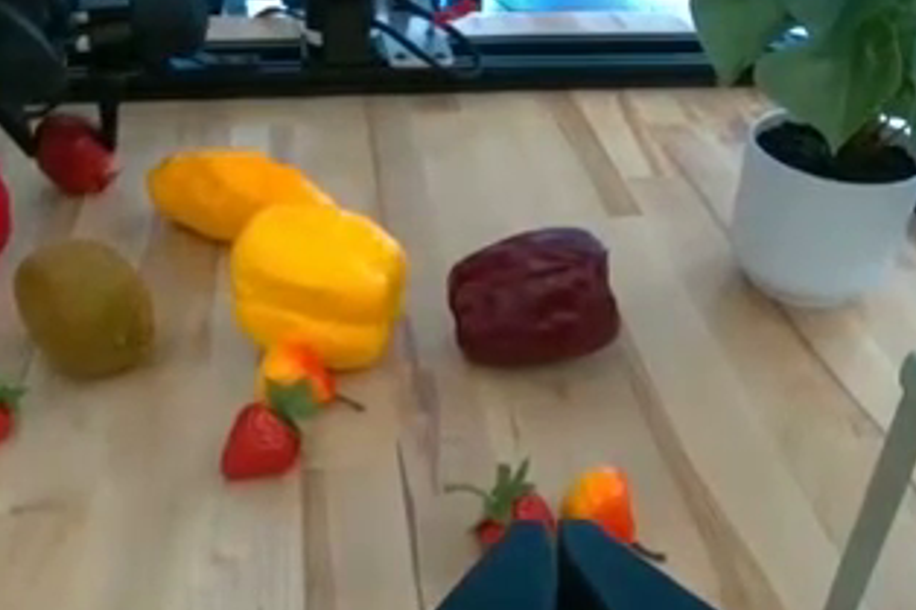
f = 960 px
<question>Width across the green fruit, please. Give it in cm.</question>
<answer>The real width of the green fruit is roughly 5.7 centimetres.</answer>
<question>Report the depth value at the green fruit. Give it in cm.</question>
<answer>The estimated depth of the green fruit from the camera is 43.7 centimetres.</answer>
